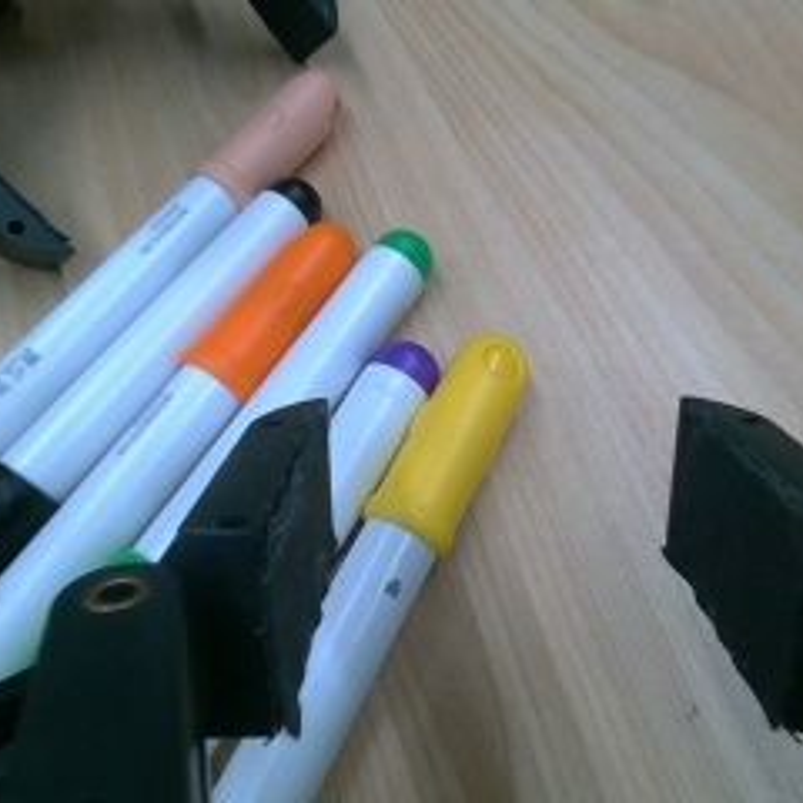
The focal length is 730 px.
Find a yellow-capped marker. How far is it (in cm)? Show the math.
Pixel: (443, 460)
Opposite edges: (417, 417), (494, 457)
Size in the image = √((494 - 417)² + (457 - 417)²) = 87 px
Real size ≈ 1.7 cm
Distance = focal length × real size / size in the image = 730 × 1.7 / 87 = 14.3 cm
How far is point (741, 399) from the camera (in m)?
0.159
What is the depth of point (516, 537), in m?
0.144
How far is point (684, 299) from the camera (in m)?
0.171
